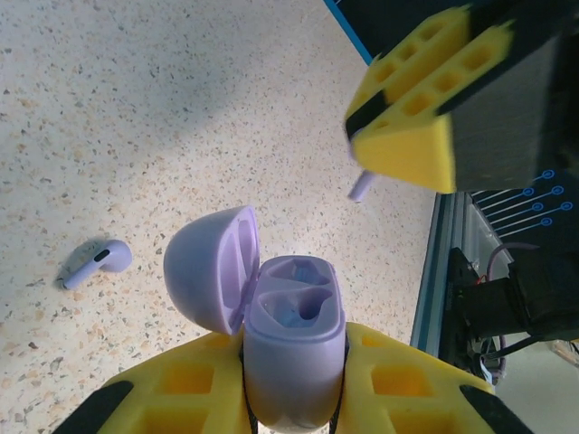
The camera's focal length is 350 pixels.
<question>Which one is closer up, the pale lavender charging case at (294, 348) or the surface at (376, 255)?</question>
<answer>the pale lavender charging case at (294, 348)</answer>
<question>how far is the surface at (304, 404) from the pale lavender charging case at (294, 348) in real life</question>
<answer>0.012 m</answer>
<question>how far away is the surface at (524, 266) from the camera in this shot</question>
<answer>0.373 m</answer>
<question>Distance from camera to the surface at (52, 153): does it exceed 0.4 m?</question>
<answer>no</answer>
